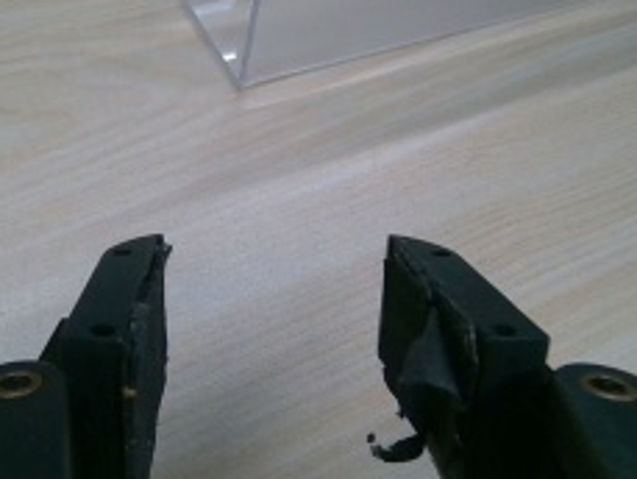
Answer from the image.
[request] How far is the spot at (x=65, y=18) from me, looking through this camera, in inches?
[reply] 7.1 inches
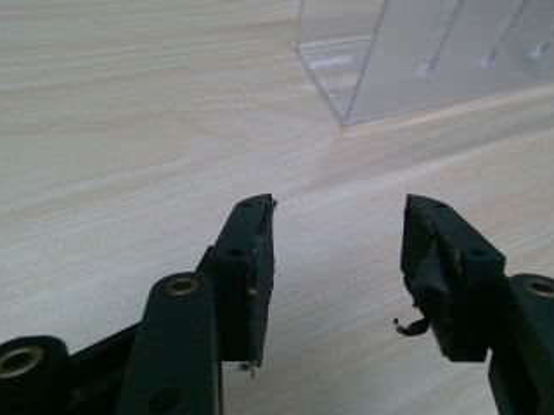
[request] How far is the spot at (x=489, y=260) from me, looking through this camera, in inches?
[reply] 2.8 inches
